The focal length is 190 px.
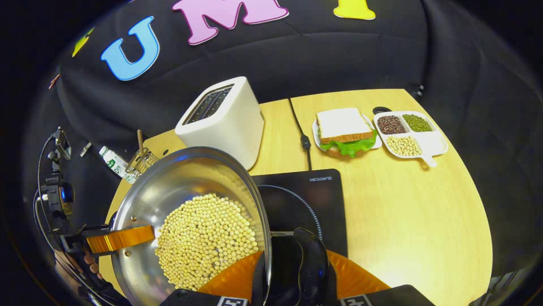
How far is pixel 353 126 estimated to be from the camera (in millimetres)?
331

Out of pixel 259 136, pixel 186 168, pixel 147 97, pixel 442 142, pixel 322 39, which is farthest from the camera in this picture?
pixel 147 97

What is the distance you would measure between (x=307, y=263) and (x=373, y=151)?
31.1 cm

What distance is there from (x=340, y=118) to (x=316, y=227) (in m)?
0.26

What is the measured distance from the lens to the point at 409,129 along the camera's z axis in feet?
1.03

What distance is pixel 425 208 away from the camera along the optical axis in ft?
0.69

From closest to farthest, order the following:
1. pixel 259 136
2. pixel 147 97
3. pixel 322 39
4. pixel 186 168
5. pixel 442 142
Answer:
pixel 186 168, pixel 442 142, pixel 259 136, pixel 322 39, pixel 147 97

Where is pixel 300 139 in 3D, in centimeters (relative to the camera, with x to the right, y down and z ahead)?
(6.8, -3.7, 42.8)

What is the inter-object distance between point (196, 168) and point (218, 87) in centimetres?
29.5

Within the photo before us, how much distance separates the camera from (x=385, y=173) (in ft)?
0.95

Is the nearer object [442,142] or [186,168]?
[186,168]

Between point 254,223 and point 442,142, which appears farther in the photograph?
point 442,142

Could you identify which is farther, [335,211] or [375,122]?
[375,122]

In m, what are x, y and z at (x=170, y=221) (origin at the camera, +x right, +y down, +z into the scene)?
(-0.156, 0.110, 0.226)

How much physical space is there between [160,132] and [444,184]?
108.8 cm

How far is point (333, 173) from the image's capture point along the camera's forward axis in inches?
10.83

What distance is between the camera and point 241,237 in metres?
0.18

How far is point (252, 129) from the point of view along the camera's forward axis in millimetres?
412

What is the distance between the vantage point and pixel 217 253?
17.4 centimetres

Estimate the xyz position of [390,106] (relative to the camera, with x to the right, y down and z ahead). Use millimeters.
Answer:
(324, -158, 416)

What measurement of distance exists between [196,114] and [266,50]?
0.41 meters

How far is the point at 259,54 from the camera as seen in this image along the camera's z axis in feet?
1.88

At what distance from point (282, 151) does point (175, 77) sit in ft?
1.95
